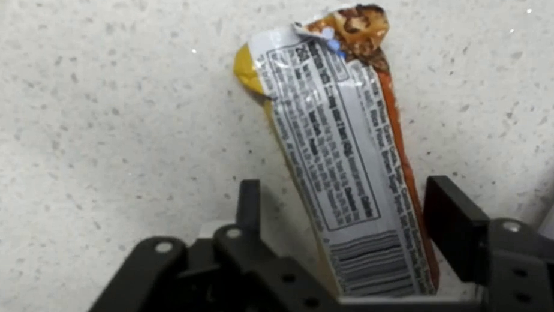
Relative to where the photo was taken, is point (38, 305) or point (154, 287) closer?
point (154, 287)

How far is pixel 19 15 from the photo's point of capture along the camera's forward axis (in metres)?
0.153

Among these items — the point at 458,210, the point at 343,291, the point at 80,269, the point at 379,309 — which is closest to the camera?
the point at 379,309

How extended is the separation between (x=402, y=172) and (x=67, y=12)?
0.130m

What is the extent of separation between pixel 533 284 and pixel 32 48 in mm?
169

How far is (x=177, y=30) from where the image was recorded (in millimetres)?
155

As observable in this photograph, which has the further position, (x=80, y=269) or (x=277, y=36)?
(x=80, y=269)

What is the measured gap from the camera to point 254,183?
15.7cm

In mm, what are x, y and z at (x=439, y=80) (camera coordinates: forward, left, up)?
(162, -60, 28)

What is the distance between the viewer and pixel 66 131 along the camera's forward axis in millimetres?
169

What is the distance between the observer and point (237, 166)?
0.574 feet

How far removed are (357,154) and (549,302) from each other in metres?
0.071

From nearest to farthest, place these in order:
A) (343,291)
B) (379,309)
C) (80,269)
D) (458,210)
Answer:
(379,309) < (458,210) < (343,291) < (80,269)

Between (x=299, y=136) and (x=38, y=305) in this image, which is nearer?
(x=299, y=136)

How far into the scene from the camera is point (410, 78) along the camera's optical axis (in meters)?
0.162

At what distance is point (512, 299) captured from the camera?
0.280 feet

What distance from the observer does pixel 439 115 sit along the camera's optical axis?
16.7 cm

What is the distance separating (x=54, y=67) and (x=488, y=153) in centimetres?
16.8

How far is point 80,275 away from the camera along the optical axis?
19.5cm

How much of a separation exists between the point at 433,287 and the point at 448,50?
0.292 feet

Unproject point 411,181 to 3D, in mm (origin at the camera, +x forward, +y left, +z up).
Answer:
(155, -47, -9)

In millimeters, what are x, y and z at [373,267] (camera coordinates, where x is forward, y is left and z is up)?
(163, -35, -41)

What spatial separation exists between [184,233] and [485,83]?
5.21 inches
